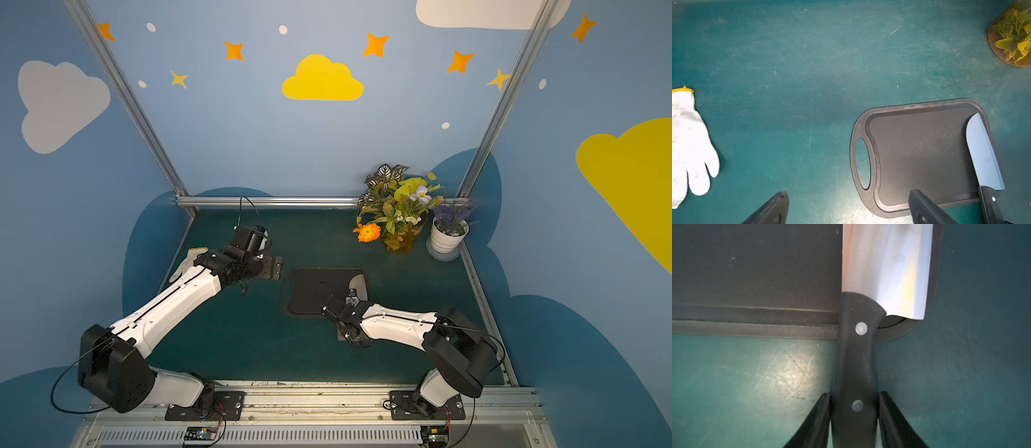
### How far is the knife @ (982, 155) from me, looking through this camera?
267mm

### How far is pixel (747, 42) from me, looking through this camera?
284mm

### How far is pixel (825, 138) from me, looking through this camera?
257mm

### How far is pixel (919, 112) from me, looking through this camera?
276mm

